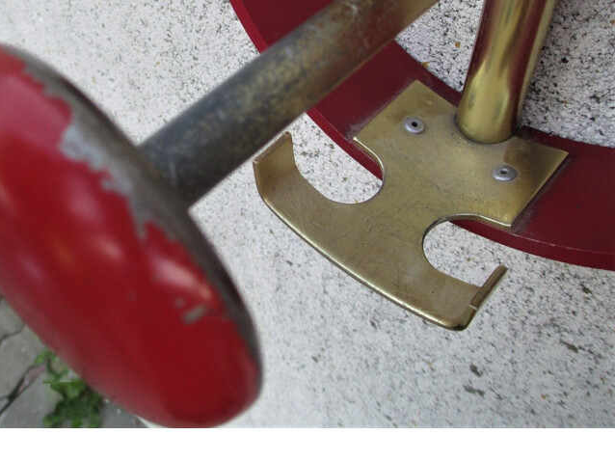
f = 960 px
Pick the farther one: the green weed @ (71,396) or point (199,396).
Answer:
The green weed @ (71,396).
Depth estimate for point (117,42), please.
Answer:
91.2 cm.
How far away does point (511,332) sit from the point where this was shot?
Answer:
74.5 cm.
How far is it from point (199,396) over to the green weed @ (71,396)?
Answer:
126.0 cm.
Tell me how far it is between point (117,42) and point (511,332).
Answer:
44.0 cm.
